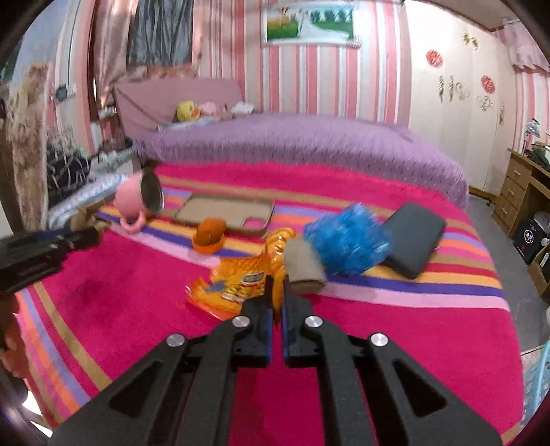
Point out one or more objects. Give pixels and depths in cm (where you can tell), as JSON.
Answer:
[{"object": "dark pouch", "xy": [414, 238], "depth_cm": 22.8}, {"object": "orange snack wrapper", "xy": [240, 278], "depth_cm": 17.4}, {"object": "striped blanket", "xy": [137, 308], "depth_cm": 16.9}, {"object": "blue mesh ball", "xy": [347, 236]}]

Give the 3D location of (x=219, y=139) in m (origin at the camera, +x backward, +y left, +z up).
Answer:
(-1.050, 0.302, 0.464)

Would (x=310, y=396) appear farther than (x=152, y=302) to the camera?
No

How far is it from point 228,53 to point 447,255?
3.404 meters

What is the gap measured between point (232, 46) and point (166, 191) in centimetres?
324.2

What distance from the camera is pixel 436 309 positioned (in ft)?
0.511

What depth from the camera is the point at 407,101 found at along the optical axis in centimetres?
169.0

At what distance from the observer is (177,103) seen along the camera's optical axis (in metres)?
1.650

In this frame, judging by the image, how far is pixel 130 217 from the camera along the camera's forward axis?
28.6cm

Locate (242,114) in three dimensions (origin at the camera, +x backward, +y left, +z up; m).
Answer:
(-2.318, 0.408, 1.363)

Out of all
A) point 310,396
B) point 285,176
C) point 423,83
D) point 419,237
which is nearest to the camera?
point 310,396

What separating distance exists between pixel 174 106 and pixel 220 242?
2.023 metres

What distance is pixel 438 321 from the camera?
144 mm

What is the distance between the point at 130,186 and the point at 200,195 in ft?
0.408

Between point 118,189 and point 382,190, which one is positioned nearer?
point 118,189

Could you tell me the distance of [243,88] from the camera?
264.0 centimetres

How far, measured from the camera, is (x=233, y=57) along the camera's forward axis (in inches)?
93.51

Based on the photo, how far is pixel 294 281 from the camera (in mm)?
178
